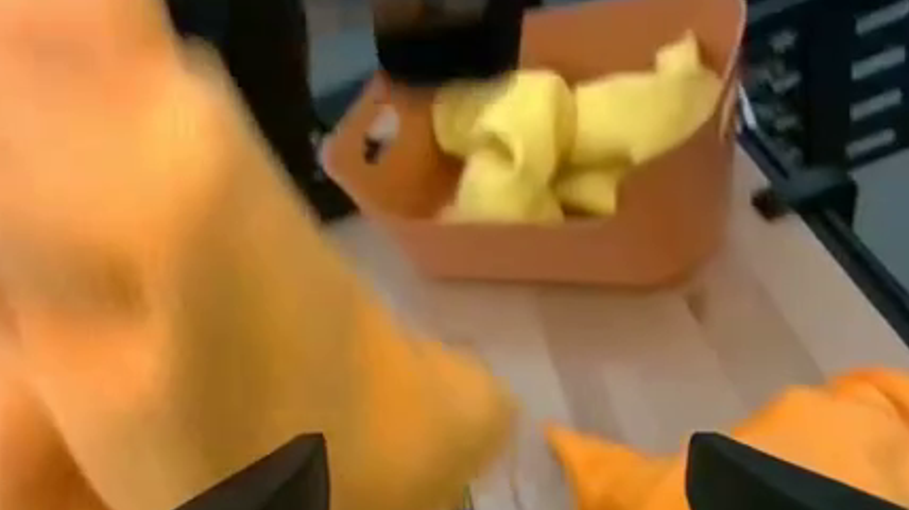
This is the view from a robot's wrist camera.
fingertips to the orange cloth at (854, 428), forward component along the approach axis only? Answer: 20.4 cm
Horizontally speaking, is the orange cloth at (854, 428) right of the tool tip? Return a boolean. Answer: true
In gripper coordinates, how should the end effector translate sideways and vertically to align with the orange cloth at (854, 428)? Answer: right 18.6 cm, down 8.9 cm
